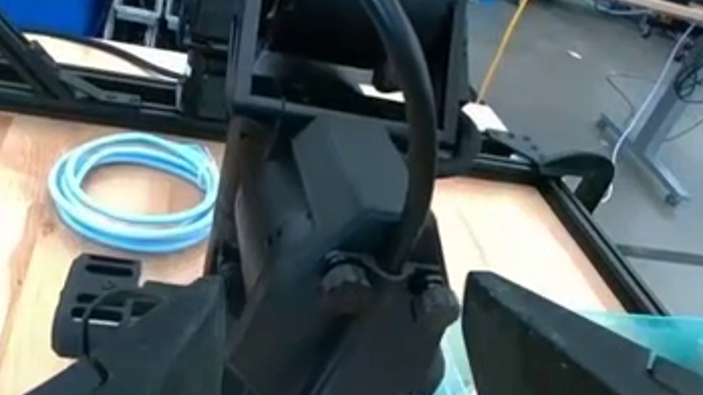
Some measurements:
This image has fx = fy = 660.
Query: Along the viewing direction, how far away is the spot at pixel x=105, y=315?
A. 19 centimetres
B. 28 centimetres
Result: B
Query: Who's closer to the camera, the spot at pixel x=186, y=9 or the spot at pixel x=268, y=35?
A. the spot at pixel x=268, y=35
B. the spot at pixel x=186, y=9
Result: A
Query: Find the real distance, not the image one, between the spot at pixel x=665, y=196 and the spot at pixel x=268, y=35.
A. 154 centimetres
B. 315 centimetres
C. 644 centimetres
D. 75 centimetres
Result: B
